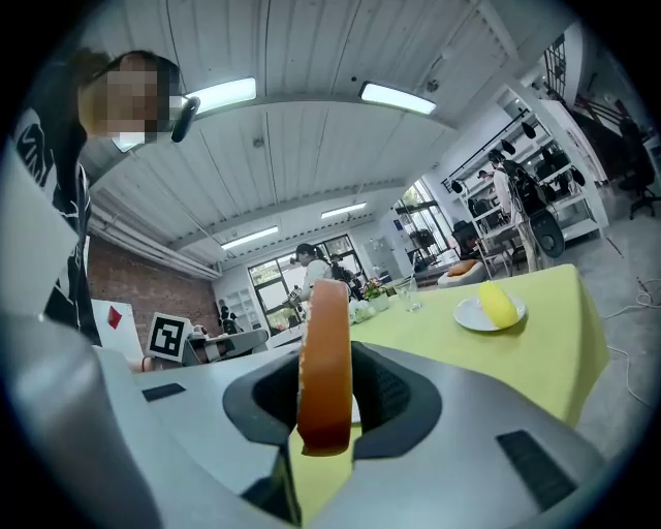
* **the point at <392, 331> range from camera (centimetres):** 42
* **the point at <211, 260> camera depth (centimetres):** 377
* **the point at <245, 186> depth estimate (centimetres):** 212
